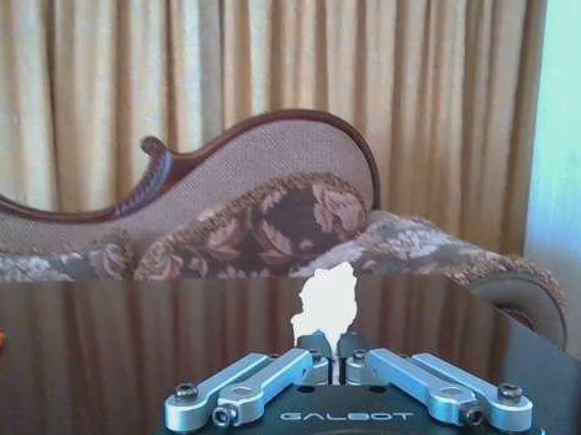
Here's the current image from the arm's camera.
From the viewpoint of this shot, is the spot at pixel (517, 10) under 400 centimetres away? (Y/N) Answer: Y
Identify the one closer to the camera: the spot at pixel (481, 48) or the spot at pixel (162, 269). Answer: the spot at pixel (162, 269)
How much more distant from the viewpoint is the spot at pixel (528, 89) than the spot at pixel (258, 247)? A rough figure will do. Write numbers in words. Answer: ninety-three centimetres
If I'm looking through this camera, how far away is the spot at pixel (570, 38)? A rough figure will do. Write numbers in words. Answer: one hundred seventy-eight centimetres
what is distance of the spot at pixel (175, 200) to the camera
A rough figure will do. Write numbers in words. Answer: one hundred sixty-nine centimetres
